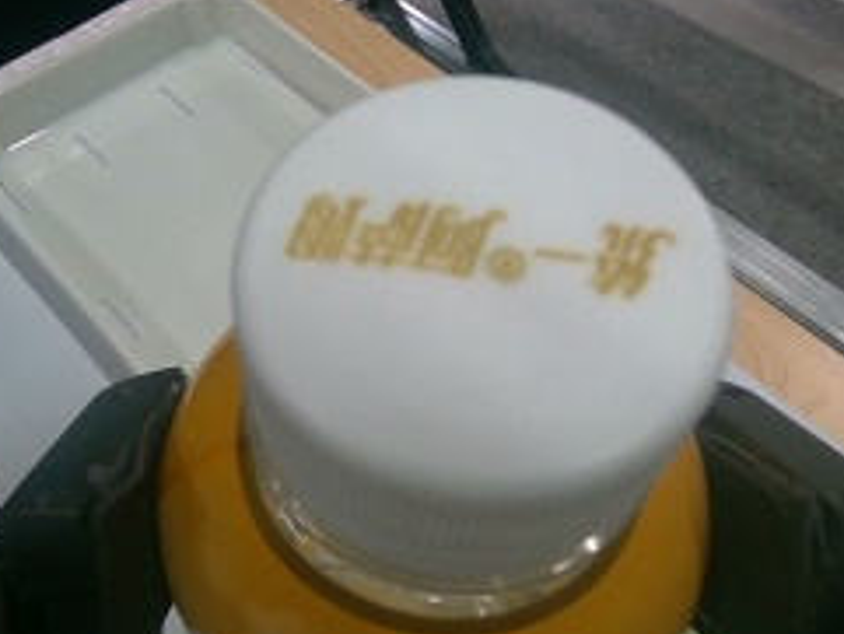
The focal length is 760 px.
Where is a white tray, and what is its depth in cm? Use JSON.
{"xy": [120, 152], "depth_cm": 46.0}
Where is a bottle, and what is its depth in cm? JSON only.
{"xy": [432, 506], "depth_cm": 4.9}
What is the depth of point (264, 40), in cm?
48.7
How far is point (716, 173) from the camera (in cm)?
129.5
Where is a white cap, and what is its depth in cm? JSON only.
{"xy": [485, 299], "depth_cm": 5.2}
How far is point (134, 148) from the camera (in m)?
0.461
